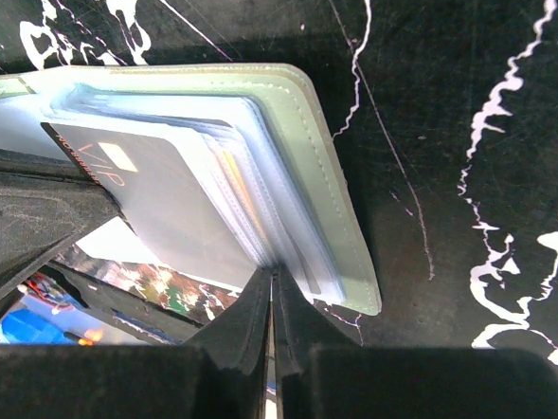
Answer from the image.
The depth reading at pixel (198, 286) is 22.9 cm.
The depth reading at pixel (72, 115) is 11.2 cm.
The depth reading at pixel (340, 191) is 10.1 cm.
